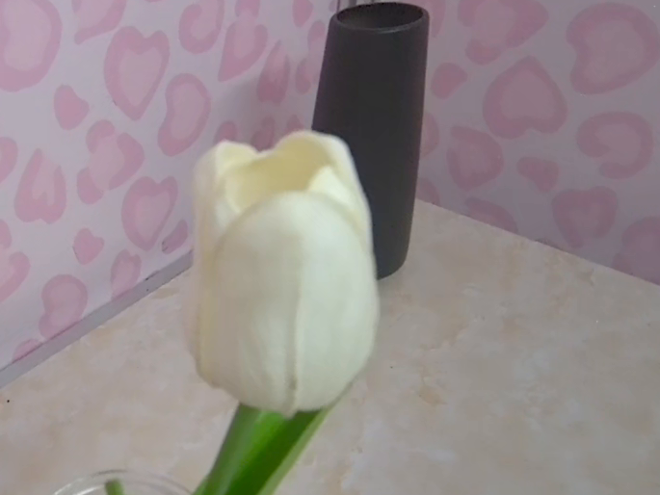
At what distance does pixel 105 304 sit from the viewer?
1.994 feet

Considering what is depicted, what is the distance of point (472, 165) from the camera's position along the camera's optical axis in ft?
2.63

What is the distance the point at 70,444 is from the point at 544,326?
39.7 centimetres

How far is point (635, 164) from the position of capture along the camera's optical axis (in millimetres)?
726

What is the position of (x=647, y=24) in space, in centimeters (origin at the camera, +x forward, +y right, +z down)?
(67.6, 23.9, -16.9)

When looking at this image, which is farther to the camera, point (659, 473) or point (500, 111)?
point (500, 111)

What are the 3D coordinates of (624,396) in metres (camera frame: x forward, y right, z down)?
(0.568, 0.195, 0.103)

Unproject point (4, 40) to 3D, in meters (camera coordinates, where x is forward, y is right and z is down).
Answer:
(0.429, -0.229, -0.143)

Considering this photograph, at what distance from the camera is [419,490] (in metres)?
0.47

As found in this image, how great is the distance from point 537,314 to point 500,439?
14.8cm

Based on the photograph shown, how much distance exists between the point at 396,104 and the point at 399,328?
0.17 m

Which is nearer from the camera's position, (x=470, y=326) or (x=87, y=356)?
(x=87, y=356)

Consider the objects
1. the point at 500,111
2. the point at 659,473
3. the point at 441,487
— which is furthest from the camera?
the point at 500,111

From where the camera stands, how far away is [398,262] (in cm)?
64.9

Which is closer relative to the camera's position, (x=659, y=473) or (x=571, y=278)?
(x=659, y=473)

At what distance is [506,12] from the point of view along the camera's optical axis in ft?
2.38

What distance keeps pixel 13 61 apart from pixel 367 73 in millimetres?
271

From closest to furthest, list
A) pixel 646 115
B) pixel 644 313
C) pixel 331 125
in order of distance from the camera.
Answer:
pixel 331 125 → pixel 644 313 → pixel 646 115

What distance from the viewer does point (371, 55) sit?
0.54m

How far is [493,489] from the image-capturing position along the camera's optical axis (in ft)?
1.57

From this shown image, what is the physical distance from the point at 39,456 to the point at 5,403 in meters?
0.06

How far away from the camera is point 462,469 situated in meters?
0.49

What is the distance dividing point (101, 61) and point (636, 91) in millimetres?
465
